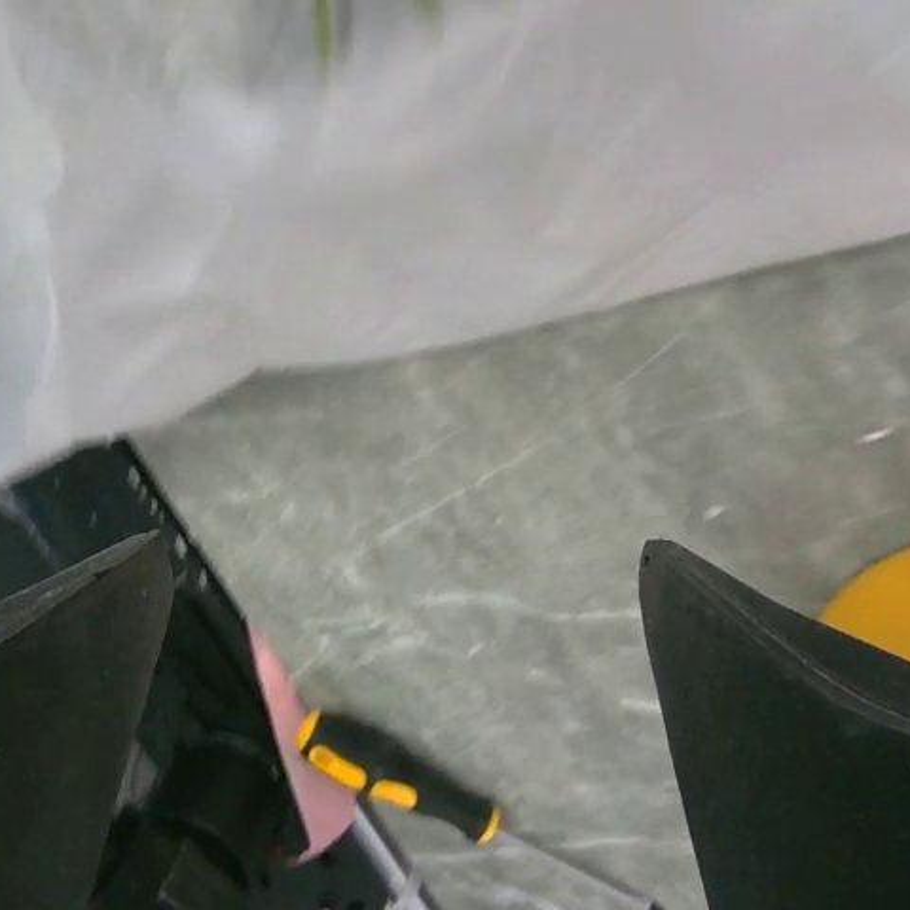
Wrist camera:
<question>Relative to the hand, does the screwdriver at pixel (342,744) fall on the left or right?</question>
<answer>left</answer>
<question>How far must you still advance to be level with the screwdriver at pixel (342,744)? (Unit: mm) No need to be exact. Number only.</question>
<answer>58</answer>
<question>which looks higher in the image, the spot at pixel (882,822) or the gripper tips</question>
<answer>the gripper tips</answer>
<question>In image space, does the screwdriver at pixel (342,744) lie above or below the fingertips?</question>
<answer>below</answer>
